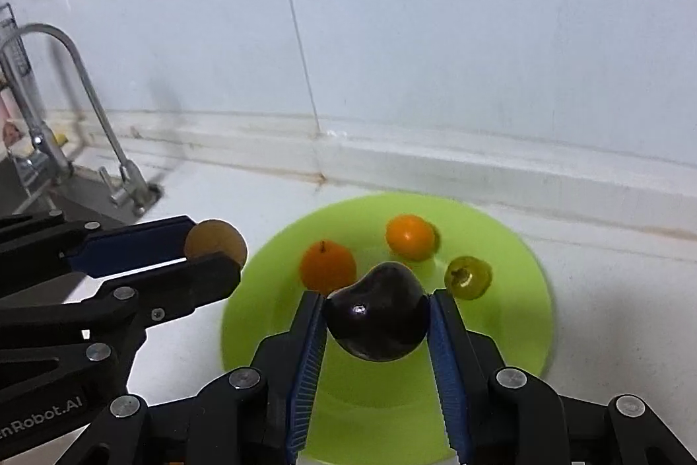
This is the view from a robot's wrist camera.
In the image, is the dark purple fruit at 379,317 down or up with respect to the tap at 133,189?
down
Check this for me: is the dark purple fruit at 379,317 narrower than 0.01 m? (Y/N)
N
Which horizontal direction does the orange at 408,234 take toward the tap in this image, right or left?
left
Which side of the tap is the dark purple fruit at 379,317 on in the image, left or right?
right
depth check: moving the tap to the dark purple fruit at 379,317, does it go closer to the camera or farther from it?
closer
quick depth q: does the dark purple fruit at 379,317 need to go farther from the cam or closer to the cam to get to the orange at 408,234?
farther
